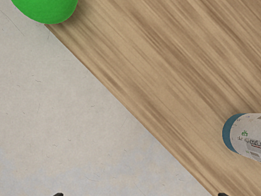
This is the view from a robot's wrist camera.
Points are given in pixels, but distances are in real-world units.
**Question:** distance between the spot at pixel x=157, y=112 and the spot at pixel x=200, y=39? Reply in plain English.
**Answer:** Roughly 8.8 cm in a straight line.

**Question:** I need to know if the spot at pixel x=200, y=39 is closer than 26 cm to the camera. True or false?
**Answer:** True

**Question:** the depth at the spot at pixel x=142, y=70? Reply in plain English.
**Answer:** That's 18.6 cm.

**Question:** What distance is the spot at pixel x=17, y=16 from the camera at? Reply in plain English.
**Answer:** I'd say 19.2 cm.

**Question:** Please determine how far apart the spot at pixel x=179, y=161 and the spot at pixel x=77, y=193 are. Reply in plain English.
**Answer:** About 11.0 cm, straight-line.

